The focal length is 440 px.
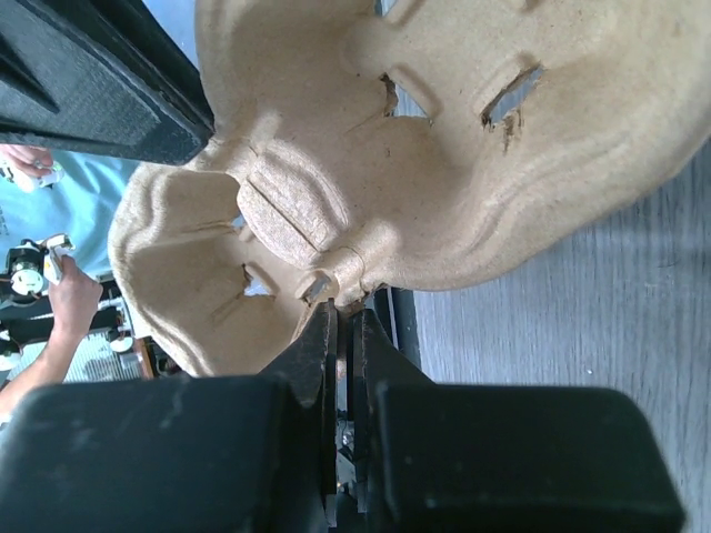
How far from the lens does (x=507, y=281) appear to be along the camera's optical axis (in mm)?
203

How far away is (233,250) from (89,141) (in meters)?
0.075

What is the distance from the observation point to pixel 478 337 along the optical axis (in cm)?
22.6

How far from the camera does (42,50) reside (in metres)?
0.099

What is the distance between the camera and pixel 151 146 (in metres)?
0.113

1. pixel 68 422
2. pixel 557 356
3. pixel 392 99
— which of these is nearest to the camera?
pixel 68 422

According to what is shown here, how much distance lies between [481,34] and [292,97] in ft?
0.166

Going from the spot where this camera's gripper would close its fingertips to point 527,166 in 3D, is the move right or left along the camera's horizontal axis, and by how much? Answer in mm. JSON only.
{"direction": "right", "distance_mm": 37}

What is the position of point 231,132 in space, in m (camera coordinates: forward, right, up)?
(0.121, -0.035, 0.037)

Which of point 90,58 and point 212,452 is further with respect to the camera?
point 90,58

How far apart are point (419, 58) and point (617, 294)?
115 millimetres

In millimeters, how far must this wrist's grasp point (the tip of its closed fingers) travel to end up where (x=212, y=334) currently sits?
60

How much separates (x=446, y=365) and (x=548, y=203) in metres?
0.179

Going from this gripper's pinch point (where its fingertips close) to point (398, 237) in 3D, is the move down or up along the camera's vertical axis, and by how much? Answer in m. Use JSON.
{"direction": "up", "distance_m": 0.026}

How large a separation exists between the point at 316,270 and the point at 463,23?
0.077 metres

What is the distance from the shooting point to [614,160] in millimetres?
81

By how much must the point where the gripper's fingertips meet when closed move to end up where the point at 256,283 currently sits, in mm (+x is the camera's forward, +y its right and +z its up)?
(41, -41, 10)

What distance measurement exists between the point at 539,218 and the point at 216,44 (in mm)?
87

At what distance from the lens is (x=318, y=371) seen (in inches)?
3.53

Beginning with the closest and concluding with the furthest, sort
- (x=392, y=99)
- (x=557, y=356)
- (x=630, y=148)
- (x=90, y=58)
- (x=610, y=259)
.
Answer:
(x=630, y=148) → (x=90, y=58) → (x=392, y=99) → (x=610, y=259) → (x=557, y=356)

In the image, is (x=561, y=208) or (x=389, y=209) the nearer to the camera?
(x=561, y=208)

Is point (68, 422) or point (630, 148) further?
point (630, 148)

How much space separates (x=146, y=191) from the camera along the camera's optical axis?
5.66 inches

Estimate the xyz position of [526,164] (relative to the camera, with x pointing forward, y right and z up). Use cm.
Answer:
(8.9, 3.4, 2.1)

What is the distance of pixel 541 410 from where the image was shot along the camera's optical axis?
33 mm

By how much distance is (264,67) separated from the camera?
11.3 cm

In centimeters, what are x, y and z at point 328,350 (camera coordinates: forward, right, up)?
(10.4, -0.7, -2.0)
